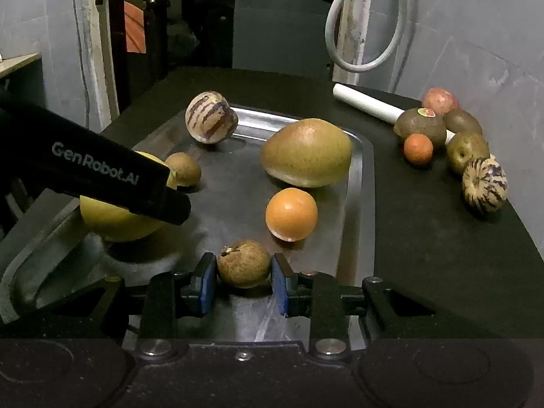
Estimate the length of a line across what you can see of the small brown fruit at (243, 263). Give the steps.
Real span ~ 2.5 cm
Edge pixels: (243, 240), (245, 289)
Span in the image = sqrt((245 - 243)**2 + (289 - 240)**2) = 49 px
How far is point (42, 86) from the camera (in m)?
0.806
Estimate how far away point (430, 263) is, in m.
0.181
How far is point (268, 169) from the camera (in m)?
0.234
